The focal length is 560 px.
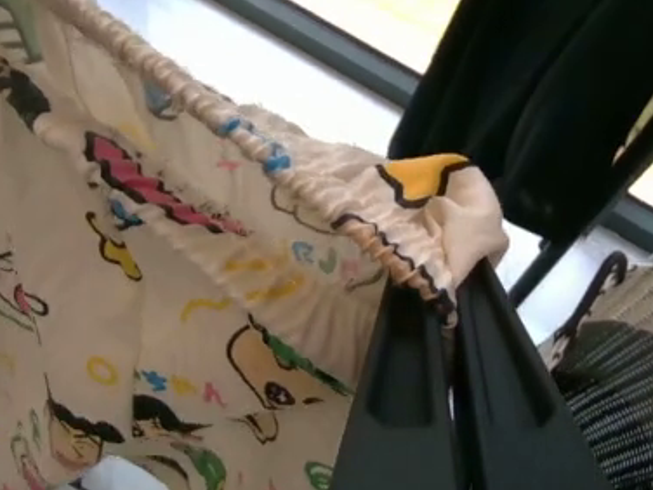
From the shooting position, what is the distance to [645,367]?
3.628 feet

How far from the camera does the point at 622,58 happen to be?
76.8 cm

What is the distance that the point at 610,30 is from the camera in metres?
0.762

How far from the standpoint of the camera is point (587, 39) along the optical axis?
0.771 metres

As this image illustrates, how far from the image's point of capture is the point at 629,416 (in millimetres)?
1166
